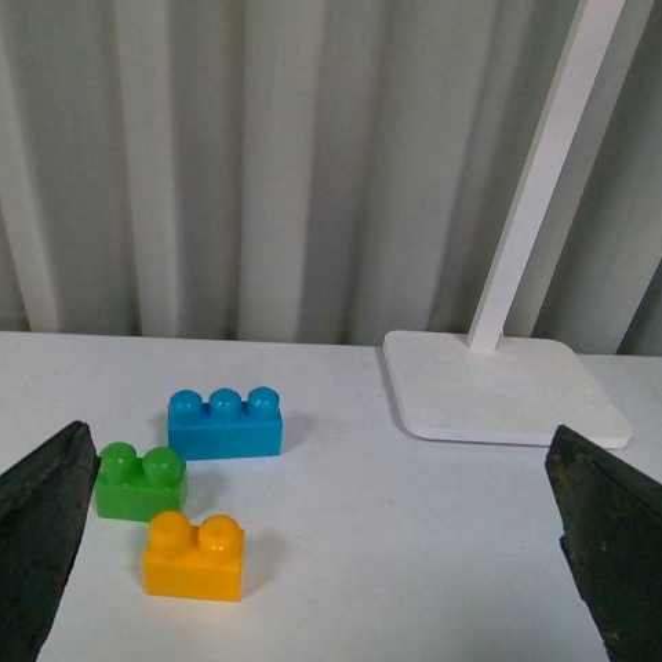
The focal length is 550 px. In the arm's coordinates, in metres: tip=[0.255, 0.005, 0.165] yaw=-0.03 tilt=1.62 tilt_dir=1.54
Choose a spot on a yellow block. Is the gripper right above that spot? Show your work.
Yellow block: at (191, 562)
Spot straight below the gripper: below the image
Offset right in the image ≈ -0.049 m
Offset up in the image ≈ 0.164 m
Image right, in the arm's axes = (cos(yaw), sin(yaw)) = (cos(-0.03), sin(-0.03)) = (1.000, -0.030)
Image up, in the arm's axes = (-sin(yaw), cos(yaw)) = (0.030, 1.000)
Move = offset right × image right + offset up × image up = -0.049 × (1.000, -0.030) + 0.164 × (0.030, 1.000) = (-0.044, 0.165) m
New position = tip + move = (0.255, 0.005) + (-0.044, 0.165) = (0.211, 0.170) m
Distance to move = √((-0.044)² + 0.165²) = 0.171 m
Lined up (within 0.02 m)? 0.171 ≥ 0.02, so no
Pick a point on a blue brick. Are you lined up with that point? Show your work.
Blue brick: at (222, 428)
Spot straight below the gripper: below the image
Offset right in the image ≈ -0.037 m
Offset up in the image ≈ 0.292 m
Image right, in the arm's axes = (cos(yaw), sin(yaw)) = (cos(-0.03), sin(-0.03)) = (1.000, -0.030)
Image up, in the arm's axes = (-sin(yaw), cos(yaw)) = (0.030, 1.000)
Move = offset right × image right + offset up × image up = -0.037 × (1.000, -0.030) + 0.292 × (0.030, 1.000) = (-0.028, 0.293) m
New position = tip + move = (0.255, 0.005) + (-0.028, 0.293) = (0.227, 0.298) m
Distance to move = √((-0.028)² + 0.293²) = 0.294 m
Lined up (within 0.02 m)? 0.294 ≥ 0.02, so no
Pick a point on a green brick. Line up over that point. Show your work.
Green brick: at (135, 488)
Spot straight below the gripper: below the image
Offset right in the image ≈ -0.096 m
Offset up in the image ≈ 0.222 m
Image right, in the arm's axes = (cos(yaw), sin(yaw)) = (cos(-0.03), sin(-0.03)) = (1.000, -0.030)
Image up, in the arm's axes = (-sin(yaw), cos(yaw)) = (0.030, 1.000)
Move = offset right × image right + offset up × image up = -0.096 × (1.000, -0.030) + 0.222 × (0.030, 1.000) = (-0.089, 0.225) m
New position = tip + move = (0.255, 0.005) + (-0.089, 0.225) = (0.166, 0.230) m
Distance to move = √((-0.089)² + 0.225²) = 0.242 m
Lined up to begin with (within 0.02 m)? 0.242 ≥ 0.02, so no
